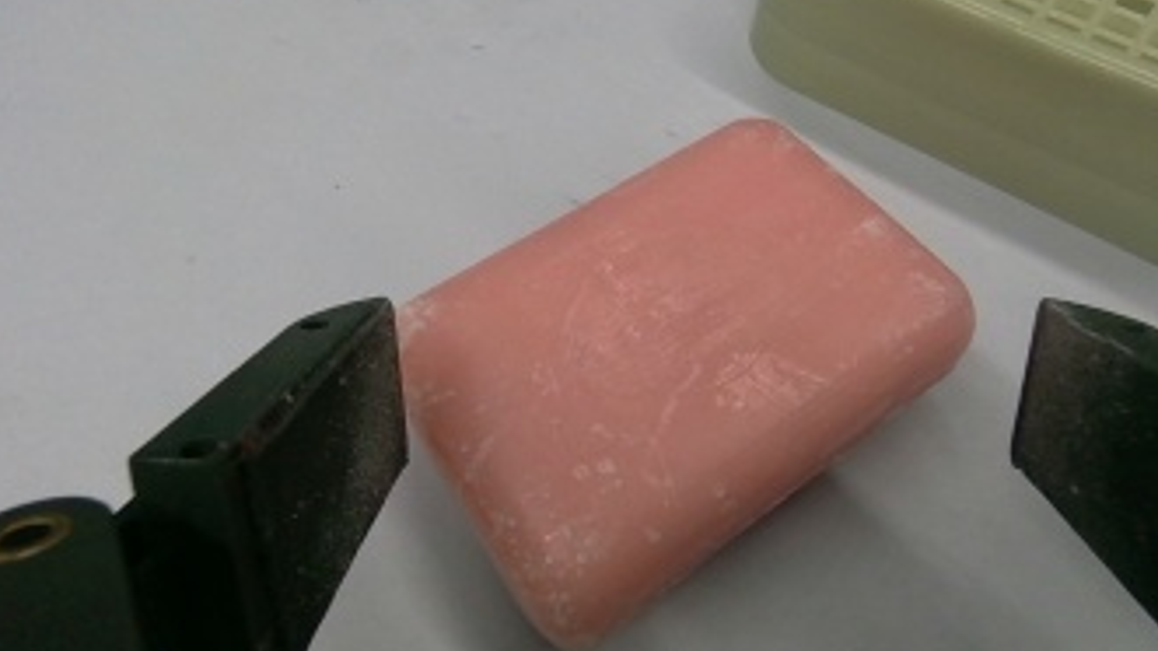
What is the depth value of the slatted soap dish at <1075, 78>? 131 millimetres
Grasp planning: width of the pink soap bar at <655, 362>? 51 millimetres
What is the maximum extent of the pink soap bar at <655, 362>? 73 millimetres
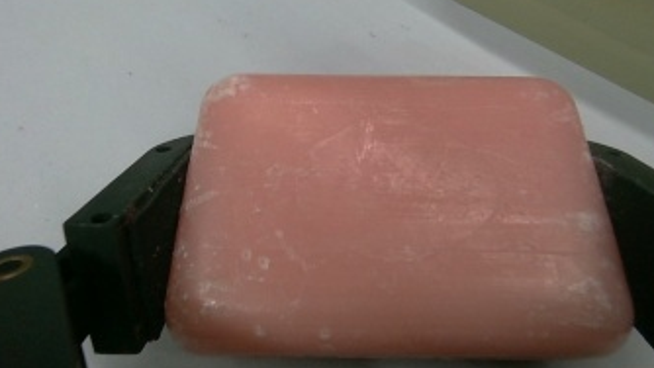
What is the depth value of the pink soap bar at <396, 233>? 69 millimetres
